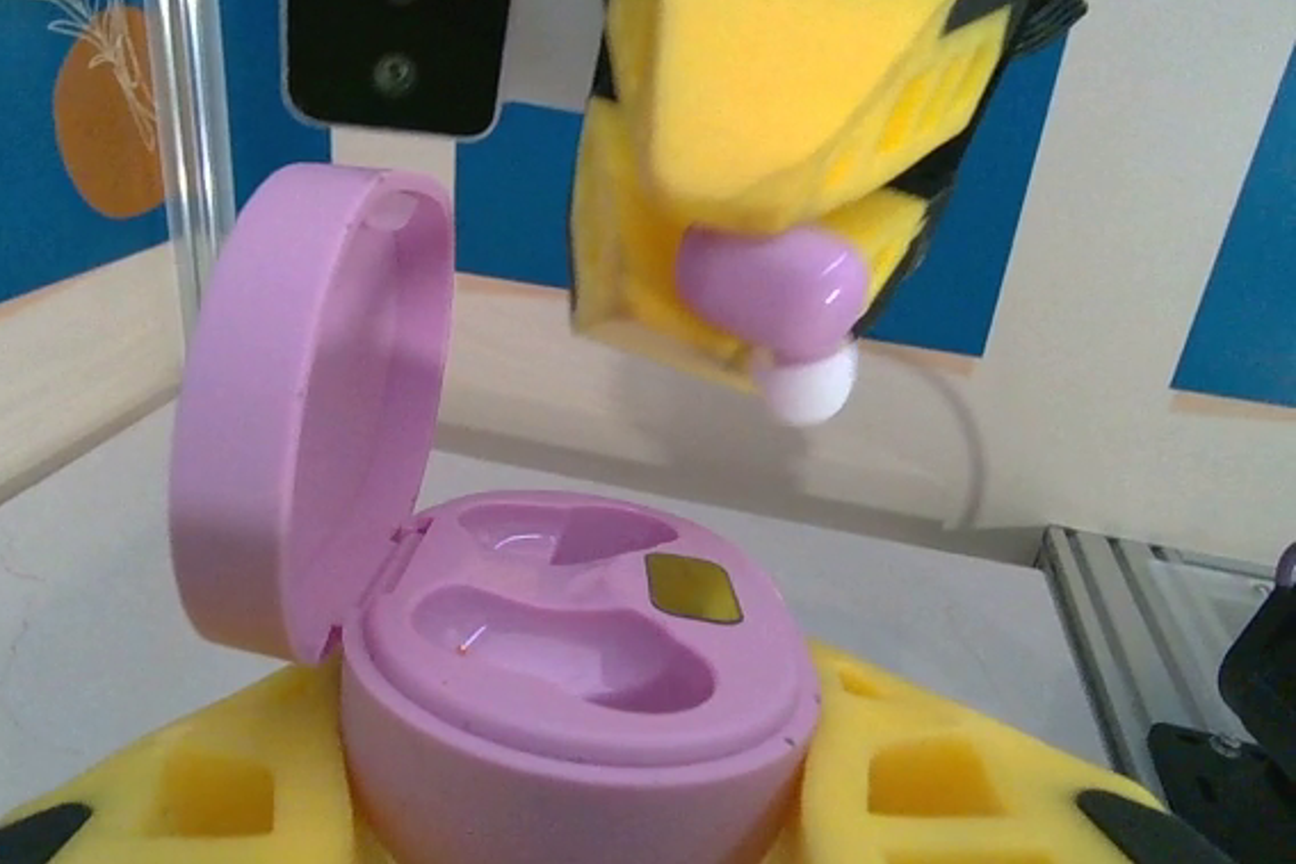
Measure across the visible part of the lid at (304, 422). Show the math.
Real span ~ 3.8 cm
Opposite edges: (259, 650), (355, 170)
Span in pixels = sqrt((355 - 259)**2 + (650 - 170)**2) = 490 px
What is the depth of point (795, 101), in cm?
9.1
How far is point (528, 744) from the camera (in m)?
0.060
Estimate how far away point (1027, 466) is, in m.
0.670
